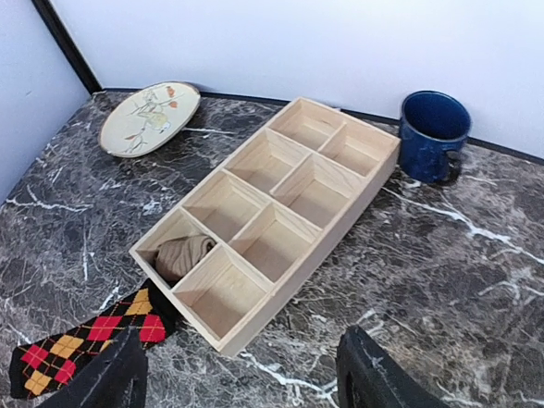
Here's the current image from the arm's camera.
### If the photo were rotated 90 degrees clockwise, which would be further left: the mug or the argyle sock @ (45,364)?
the argyle sock

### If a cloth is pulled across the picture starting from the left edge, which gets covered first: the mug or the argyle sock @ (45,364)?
the argyle sock

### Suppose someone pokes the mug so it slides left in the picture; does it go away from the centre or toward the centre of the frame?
toward the centre

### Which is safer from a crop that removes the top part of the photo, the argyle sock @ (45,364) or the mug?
the argyle sock

